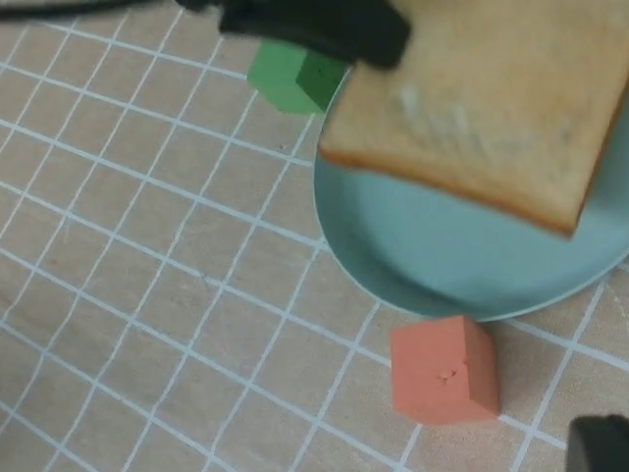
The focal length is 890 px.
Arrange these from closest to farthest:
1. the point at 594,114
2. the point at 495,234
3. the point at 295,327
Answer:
the point at 594,114 < the point at 495,234 < the point at 295,327

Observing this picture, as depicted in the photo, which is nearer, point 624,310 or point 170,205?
point 624,310

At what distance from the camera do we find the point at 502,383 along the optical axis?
1.243 feet

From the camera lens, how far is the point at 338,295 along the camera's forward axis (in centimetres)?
44.2

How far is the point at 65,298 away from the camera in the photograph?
543 mm

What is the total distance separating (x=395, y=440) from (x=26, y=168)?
1.147 feet

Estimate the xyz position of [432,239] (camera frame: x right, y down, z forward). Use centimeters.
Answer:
(5.6, 0.2, 42.4)

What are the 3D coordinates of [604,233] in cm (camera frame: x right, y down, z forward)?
(12.5, -0.1, 37.9)

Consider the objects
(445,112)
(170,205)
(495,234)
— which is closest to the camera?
(445,112)

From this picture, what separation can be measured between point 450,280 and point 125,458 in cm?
19.9

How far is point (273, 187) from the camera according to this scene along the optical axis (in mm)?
493

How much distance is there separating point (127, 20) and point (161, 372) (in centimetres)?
26.8

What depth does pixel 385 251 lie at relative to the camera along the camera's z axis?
0.436 metres

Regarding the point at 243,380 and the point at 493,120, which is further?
the point at 243,380

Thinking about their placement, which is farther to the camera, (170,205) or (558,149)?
(170,205)

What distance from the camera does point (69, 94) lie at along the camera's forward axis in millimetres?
624

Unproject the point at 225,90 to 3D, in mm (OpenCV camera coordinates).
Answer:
(-54, -88, 545)

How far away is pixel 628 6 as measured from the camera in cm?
34.4

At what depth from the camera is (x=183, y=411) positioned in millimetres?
462

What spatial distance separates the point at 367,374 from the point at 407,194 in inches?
3.64

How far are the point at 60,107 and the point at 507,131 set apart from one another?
0.367 meters

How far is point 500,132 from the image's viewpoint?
0.363m

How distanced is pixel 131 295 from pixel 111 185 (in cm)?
8.4
